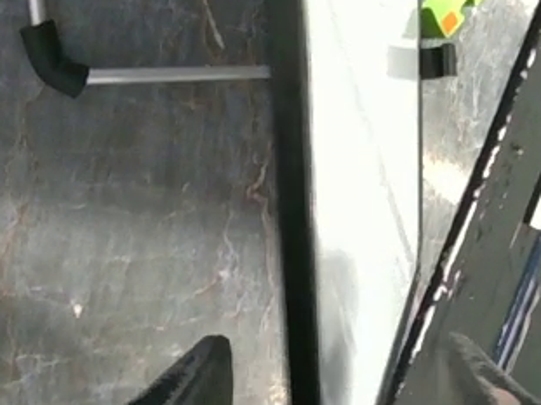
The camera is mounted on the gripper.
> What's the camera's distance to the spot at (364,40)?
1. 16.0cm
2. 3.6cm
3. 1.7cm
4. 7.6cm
1. 16.0cm
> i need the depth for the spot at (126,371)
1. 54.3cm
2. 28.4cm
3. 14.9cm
2. 28.4cm
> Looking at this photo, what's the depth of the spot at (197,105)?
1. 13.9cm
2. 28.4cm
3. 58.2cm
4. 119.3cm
2. 28.4cm
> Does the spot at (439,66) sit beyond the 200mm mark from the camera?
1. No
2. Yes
2. Yes
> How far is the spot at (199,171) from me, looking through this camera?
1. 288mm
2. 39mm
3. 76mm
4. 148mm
1. 288mm
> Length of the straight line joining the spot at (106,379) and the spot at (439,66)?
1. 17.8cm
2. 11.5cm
1. 17.8cm
